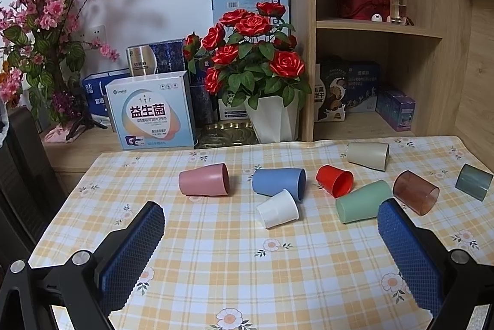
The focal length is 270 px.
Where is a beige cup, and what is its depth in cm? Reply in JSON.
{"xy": [372, 155], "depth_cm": 62.3}
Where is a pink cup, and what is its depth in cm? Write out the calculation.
Location: (207, 180)
Edge pixels: (201, 167), (205, 196)
Size in pixels = sqrt((205 - 201)**2 + (196 - 167)**2) = 29 px
Physical size ~ 6.4 cm
Depth = focal length * physical size / size in pixels = 270 * 6.4 / 29 = 59.6 cm
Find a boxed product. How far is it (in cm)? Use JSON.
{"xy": [150, 106], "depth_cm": 76.5}
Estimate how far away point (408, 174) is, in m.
0.520
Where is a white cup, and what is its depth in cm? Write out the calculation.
Location: (279, 209)
Edge pixels: (259, 215), (295, 202)
Size in pixels = sqrt((295 - 259)**2 + (215 - 202)**2) = 38 px
Physical size ~ 6.9 cm
Depth = focal length * physical size / size in pixels = 270 * 6.9 / 38 = 49.0 cm
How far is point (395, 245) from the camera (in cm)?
9.1
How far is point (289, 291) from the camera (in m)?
0.357
